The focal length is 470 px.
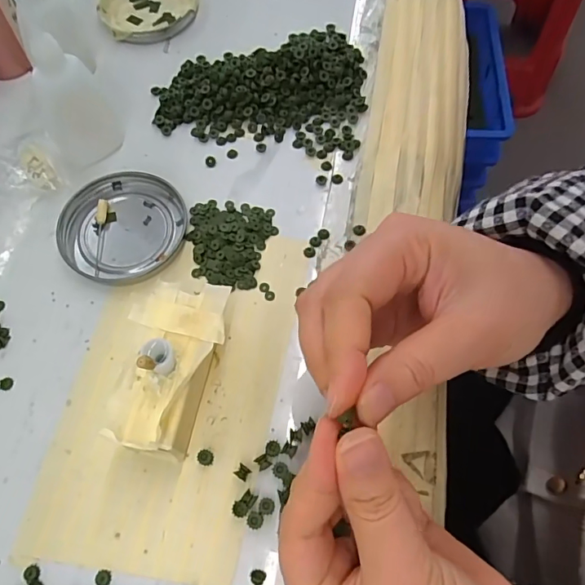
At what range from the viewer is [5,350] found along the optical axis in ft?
0.85

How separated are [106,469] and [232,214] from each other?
16.4 cm

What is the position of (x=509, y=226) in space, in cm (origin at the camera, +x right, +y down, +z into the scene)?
(9.7, -2.9, 22.3)

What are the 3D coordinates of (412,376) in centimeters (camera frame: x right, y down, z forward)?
(4.2, 3.0, 17.1)

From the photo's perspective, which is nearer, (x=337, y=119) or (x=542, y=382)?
(x=542, y=382)

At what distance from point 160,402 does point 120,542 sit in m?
0.07

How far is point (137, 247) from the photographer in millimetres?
291

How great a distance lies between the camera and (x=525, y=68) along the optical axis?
131.7cm

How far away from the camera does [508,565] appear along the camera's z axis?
1.034 ft

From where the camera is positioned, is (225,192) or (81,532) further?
(225,192)

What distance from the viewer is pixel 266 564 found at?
217 mm

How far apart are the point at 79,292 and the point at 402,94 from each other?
0.837 ft

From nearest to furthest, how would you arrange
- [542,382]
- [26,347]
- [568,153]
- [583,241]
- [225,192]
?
[583,241] → [542,382] → [26,347] → [225,192] → [568,153]

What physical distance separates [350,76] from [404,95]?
1.60 inches

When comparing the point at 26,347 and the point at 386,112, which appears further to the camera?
the point at 386,112

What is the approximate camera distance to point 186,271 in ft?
0.93

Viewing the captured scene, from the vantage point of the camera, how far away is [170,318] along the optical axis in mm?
235

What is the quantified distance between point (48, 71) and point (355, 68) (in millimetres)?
207

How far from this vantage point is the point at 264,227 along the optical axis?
0.973 ft

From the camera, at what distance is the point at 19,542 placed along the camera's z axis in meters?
0.21

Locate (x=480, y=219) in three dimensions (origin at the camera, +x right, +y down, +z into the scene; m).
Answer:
(0.088, -0.034, 0.233)

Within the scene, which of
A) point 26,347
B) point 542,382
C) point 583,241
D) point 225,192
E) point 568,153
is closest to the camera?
point 583,241
